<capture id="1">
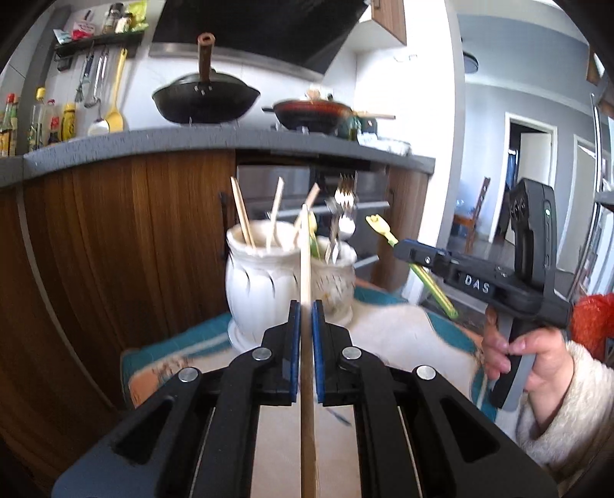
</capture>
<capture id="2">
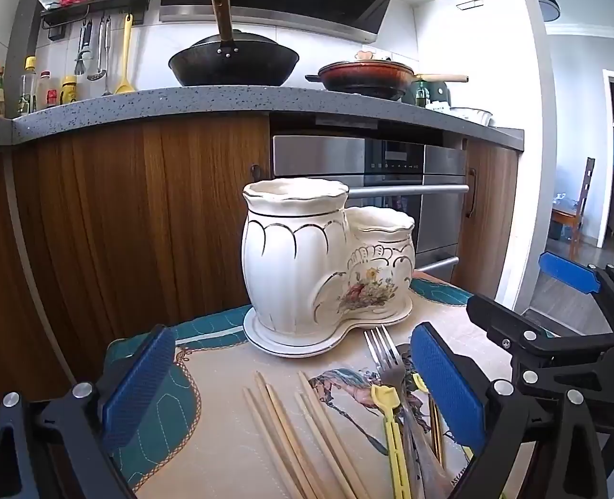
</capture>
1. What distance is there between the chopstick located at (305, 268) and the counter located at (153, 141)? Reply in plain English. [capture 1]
Just about 0.362 m.
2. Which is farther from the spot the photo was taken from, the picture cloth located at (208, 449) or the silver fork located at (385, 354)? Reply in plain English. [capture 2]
The silver fork.
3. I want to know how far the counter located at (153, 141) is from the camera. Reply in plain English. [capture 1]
The counter located at (153, 141) sits about 0.311 m away.
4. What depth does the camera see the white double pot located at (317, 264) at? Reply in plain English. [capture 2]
0.216 m from the camera.
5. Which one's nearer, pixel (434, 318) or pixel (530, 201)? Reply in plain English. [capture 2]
That would be pixel (434, 318).
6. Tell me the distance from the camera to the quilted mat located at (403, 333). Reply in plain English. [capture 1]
0.326 m.
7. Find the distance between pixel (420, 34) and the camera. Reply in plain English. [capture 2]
1.163 m.
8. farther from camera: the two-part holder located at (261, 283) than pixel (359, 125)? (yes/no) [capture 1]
no
